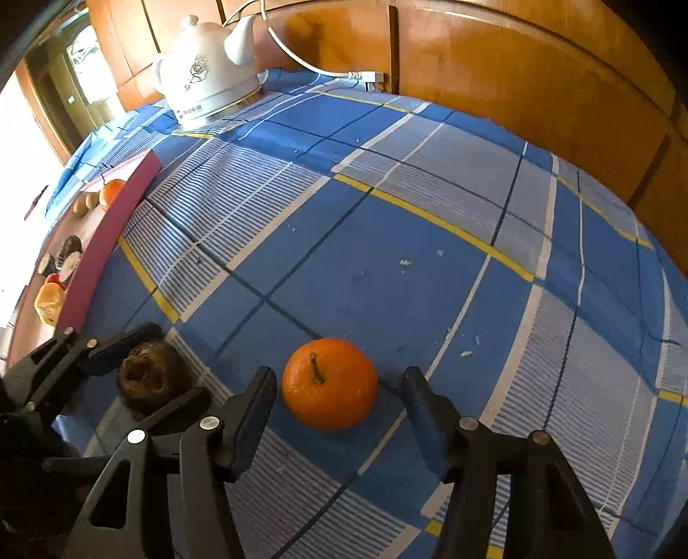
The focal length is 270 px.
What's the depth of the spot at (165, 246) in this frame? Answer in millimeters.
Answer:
174 millimeters from the camera.
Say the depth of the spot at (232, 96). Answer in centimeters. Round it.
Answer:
Approximately 27 centimeters.
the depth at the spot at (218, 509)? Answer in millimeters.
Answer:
43 millimeters, roughly.
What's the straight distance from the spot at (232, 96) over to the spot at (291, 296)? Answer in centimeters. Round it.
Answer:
Roughly 34 centimeters in a straight line.
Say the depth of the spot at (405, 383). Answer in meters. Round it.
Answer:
That's 0.11 meters.
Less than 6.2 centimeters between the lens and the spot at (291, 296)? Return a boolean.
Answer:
false
